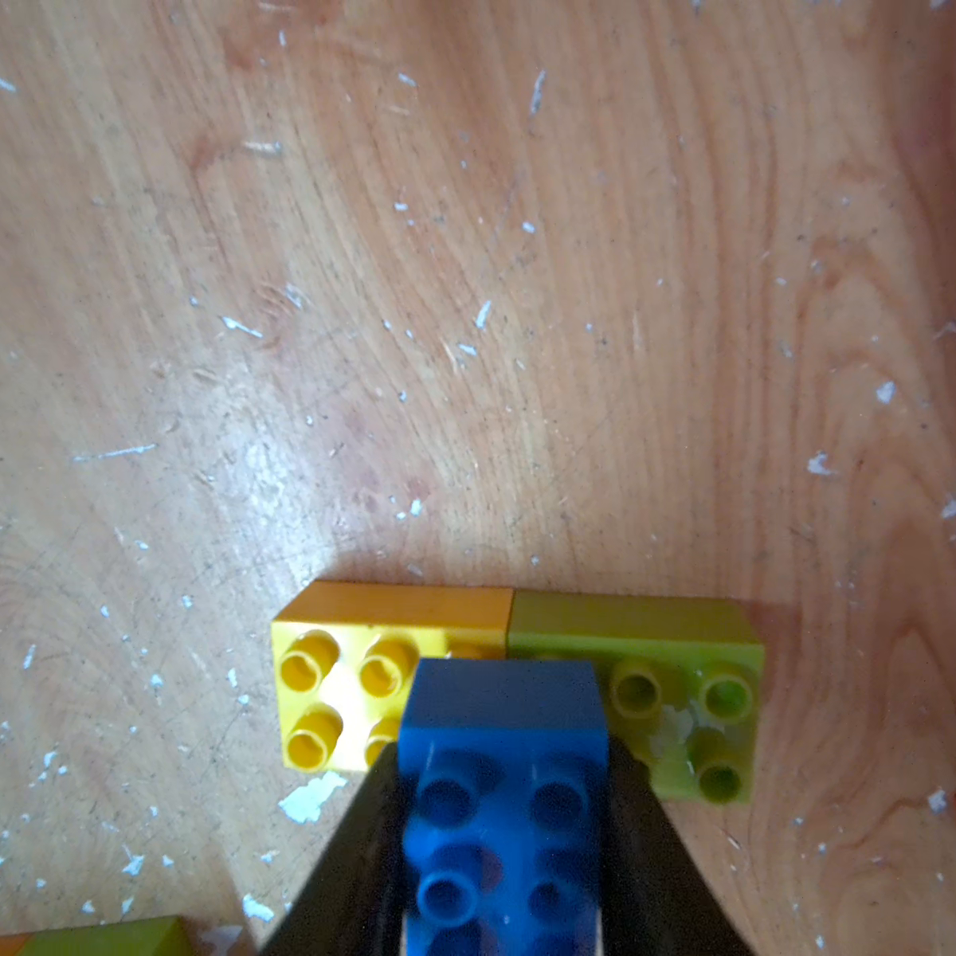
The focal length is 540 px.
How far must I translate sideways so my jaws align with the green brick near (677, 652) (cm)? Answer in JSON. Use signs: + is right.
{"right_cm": 3.3}
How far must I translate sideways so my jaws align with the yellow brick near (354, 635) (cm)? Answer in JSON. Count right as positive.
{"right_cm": -3.2}
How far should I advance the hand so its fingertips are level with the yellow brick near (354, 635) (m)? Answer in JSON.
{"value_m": 0.021}
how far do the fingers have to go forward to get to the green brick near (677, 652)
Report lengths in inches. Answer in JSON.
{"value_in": 0.7}
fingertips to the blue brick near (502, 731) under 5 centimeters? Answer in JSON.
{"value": true}
